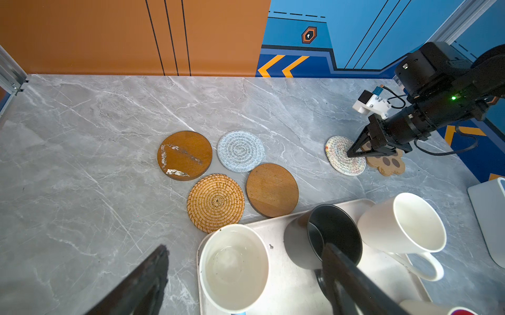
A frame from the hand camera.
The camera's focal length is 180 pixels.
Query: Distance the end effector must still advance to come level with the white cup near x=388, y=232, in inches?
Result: 5.3 inches
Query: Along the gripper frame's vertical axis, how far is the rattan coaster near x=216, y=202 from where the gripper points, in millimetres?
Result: down 139 millimetres
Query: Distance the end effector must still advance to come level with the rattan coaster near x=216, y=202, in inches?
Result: 7.9 inches
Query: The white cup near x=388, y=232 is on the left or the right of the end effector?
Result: right
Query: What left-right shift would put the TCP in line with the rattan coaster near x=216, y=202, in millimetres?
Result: left 53 millimetres
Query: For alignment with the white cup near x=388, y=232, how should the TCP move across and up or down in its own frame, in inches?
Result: right 9.0 inches; down 5.6 inches
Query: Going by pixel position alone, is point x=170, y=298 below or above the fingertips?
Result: below
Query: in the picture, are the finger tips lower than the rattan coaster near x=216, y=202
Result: yes
